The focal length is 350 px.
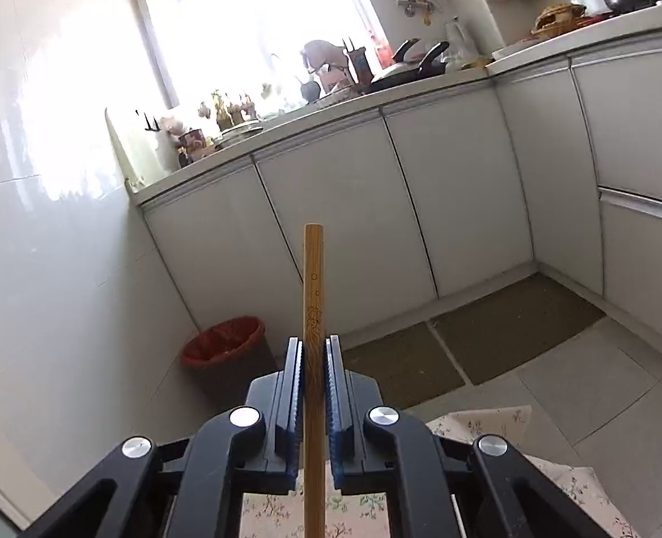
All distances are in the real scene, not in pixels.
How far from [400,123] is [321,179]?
0.954 feet

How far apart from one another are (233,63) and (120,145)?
823mm

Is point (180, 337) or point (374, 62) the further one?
point (374, 62)

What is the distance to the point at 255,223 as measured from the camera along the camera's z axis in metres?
1.03

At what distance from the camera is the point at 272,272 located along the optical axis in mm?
1079

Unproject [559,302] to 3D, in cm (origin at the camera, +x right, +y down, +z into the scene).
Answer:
(75.7, 11.2, 97.4)

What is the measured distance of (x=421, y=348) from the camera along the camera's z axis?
1072mm

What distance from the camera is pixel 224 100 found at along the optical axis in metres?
1.45

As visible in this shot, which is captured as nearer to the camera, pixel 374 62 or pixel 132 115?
pixel 132 115

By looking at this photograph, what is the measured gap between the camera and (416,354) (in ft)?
3.49

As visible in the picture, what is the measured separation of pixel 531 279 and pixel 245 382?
105.0 cm

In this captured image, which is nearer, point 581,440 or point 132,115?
point 581,440

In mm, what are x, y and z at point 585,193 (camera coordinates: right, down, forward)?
(671, -194, 723)

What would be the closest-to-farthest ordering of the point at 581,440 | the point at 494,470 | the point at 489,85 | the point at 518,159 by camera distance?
the point at 494,470 < the point at 581,440 < the point at 489,85 < the point at 518,159

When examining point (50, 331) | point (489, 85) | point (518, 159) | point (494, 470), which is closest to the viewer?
point (494, 470)

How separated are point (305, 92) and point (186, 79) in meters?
0.62

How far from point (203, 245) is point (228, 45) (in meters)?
1.11

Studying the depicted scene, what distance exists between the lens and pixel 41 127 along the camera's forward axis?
56.6cm

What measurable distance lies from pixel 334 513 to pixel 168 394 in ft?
2.06

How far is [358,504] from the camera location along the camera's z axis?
377mm

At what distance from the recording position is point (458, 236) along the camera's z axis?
108.5cm

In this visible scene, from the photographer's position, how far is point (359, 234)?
1060mm

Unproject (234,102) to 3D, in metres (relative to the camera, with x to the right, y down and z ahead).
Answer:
(-0.441, -0.775, 1.457)
